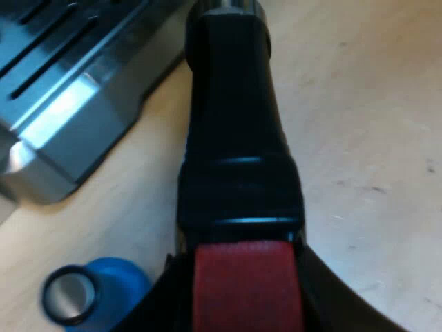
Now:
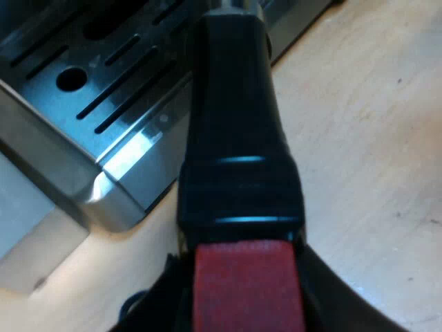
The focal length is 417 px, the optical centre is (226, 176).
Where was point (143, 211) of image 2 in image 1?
[74, 181]
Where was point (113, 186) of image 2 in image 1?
[34, 155]
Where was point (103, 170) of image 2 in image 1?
[20, 139]
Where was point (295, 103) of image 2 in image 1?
hidden
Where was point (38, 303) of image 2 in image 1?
out of view
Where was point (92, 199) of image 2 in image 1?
[11, 170]
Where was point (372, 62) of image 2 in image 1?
[317, 25]
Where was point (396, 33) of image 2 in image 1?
out of view
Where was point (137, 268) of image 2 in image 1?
[68, 244]
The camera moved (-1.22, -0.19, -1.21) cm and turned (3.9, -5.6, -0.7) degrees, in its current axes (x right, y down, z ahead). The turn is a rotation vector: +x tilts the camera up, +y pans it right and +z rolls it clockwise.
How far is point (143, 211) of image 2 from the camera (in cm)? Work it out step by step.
In image 1: (74, 181)
Lens distortion: small
With the camera's turn undone = (74, 181) rotated by (-3.9, 5.6, 0.7) degrees = (118, 207)
Shift in x = 118 - 143 = -25 px
Pixels from centre = 118 - 226 = -108 px
Depth = (focal length * move right - pixels from centre * move ahead) / shift = (417 * (-1.22) - (-108) * (-1.21)) / (-25) = (-508.74 - 130.68) / (-25) = -639.42 / (-25) = 25.6 cm
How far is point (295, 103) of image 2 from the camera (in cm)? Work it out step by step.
In image 1: hidden, so can't triangulate
Depth ~ 31.1 cm
